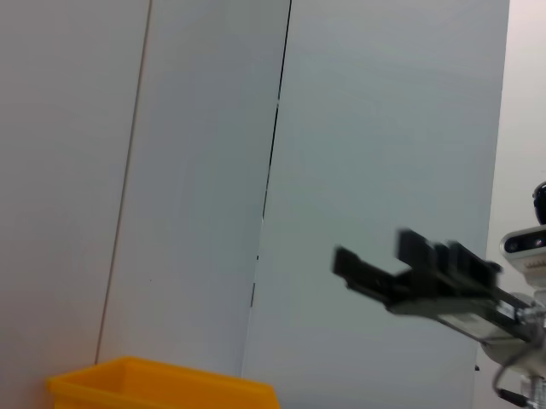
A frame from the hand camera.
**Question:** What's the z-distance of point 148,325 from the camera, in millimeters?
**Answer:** 663 mm

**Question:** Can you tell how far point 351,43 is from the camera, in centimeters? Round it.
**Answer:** 99 cm

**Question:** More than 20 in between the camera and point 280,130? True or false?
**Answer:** true

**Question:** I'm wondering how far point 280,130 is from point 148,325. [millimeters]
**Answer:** 477 mm

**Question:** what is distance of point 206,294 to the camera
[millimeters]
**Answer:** 801 mm

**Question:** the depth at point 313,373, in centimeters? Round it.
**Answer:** 93 cm

